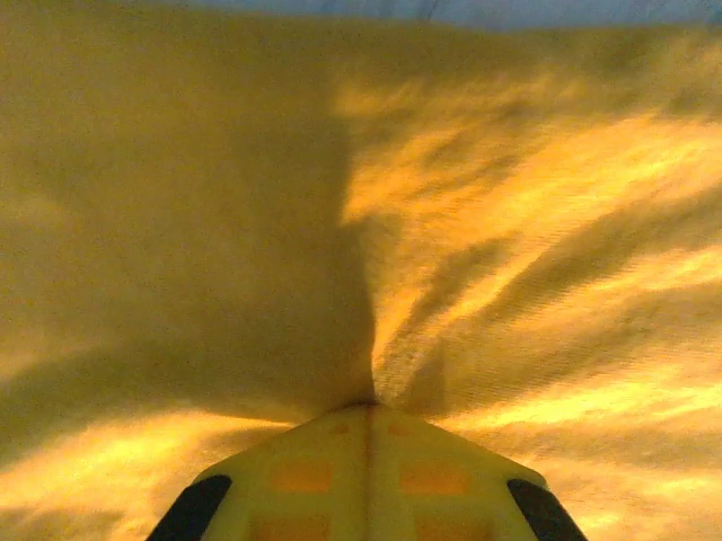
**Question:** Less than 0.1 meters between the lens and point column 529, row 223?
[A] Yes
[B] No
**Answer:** A

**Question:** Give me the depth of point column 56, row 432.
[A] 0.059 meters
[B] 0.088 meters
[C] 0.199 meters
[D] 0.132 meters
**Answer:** B

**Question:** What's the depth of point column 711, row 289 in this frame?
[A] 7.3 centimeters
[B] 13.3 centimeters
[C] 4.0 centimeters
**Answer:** A

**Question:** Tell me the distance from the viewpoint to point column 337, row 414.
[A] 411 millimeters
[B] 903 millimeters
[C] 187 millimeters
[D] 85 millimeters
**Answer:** D

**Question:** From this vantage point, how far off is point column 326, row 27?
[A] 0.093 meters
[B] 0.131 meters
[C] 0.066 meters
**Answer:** C

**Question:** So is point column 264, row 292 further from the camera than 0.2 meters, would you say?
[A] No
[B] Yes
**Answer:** A

